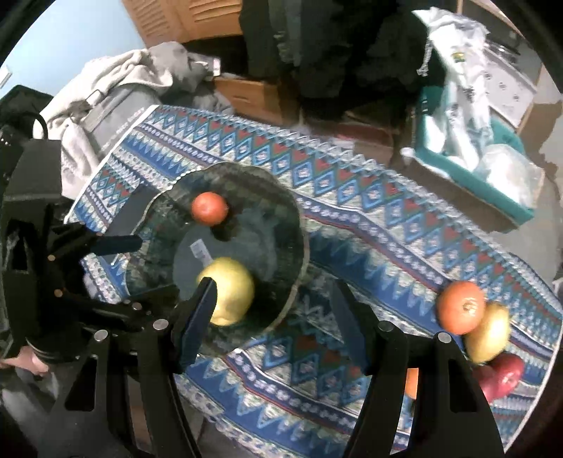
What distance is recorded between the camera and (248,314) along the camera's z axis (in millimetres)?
216

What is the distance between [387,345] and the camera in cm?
6.2

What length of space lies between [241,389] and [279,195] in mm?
223

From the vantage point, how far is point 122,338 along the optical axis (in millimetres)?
66

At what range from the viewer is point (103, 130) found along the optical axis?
0.391 metres

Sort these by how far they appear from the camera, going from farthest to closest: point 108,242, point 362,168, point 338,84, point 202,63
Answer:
point 202,63 > point 338,84 > point 362,168 > point 108,242

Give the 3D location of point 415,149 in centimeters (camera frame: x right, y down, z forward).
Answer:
(28.1, -15.3, 34.0)

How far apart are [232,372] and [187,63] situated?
86.2 centimetres

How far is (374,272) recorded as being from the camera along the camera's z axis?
22.1 cm

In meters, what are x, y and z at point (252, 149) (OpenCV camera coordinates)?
(-0.032, -0.124, 0.330)

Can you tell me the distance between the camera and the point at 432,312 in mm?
200

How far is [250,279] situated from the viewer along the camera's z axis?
22.1 cm

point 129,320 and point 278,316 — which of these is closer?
point 129,320

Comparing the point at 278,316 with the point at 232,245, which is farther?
the point at 232,245

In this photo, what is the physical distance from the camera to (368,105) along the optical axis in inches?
25.49

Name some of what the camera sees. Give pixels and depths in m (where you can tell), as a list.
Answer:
- yellow fruit (489, 334)
- red apple (507, 373)
- clear glass bowl (303, 246)
- yellow-green pear (232, 285): 0.207 m

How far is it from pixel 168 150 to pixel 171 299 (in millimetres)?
338

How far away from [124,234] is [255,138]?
280 millimetres
